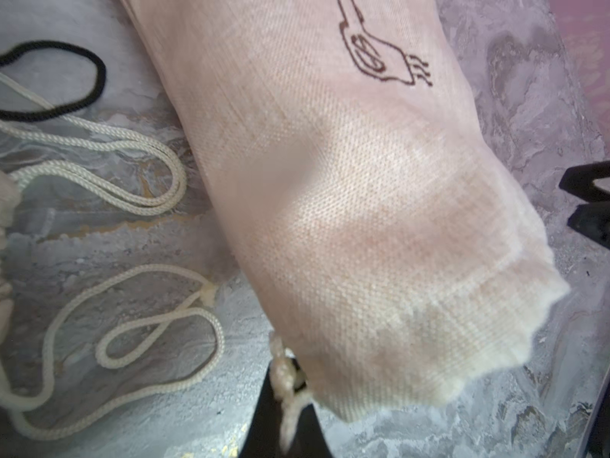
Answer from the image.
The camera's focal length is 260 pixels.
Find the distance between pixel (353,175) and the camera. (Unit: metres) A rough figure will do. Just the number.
0.08
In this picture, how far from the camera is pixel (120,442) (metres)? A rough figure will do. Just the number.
0.11
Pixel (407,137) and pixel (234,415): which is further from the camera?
pixel (234,415)
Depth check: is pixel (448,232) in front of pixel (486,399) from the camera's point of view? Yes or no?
Yes.
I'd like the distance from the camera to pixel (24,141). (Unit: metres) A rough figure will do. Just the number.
0.10
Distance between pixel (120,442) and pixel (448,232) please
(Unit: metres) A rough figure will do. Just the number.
0.15
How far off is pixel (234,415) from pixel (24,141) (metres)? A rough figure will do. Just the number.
0.16
